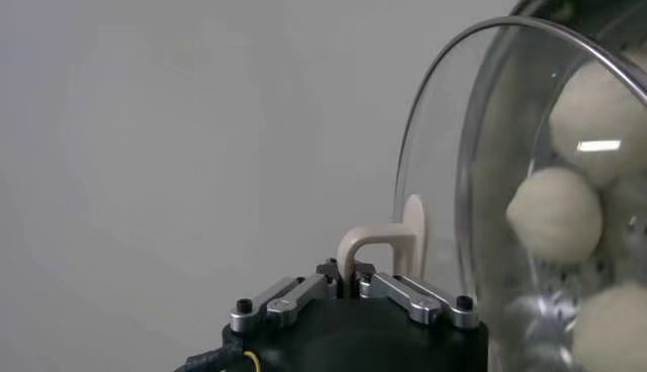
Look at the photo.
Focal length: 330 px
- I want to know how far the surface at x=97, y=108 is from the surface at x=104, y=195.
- 14.8cm.
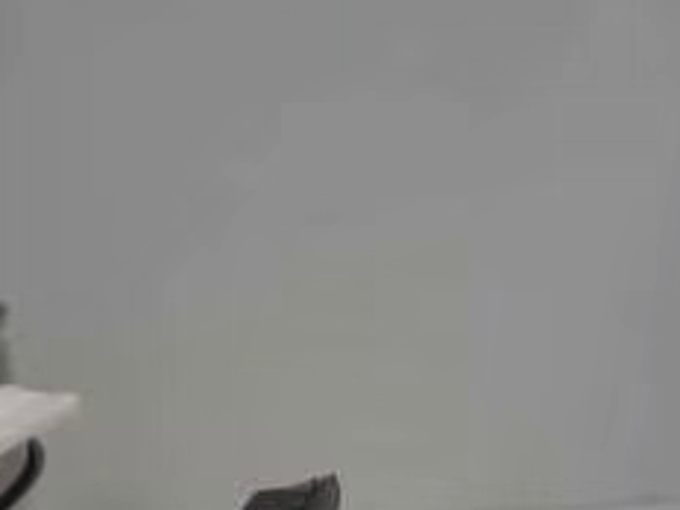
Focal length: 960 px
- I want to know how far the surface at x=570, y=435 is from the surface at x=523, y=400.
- 4.0cm.
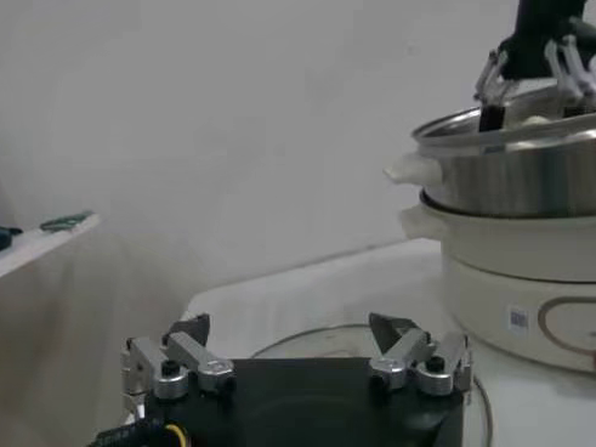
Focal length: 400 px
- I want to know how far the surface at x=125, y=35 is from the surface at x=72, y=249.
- 41.9cm.
